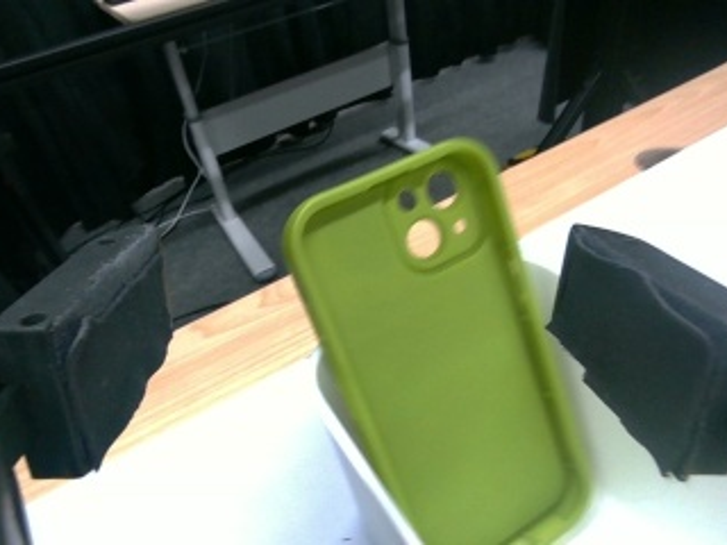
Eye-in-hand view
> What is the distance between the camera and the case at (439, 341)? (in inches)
6.8in
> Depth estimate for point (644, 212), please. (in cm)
35.1cm
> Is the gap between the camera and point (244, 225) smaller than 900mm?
no
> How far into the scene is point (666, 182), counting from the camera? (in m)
0.375m
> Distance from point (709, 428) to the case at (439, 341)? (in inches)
4.0in
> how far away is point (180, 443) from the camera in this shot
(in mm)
243mm
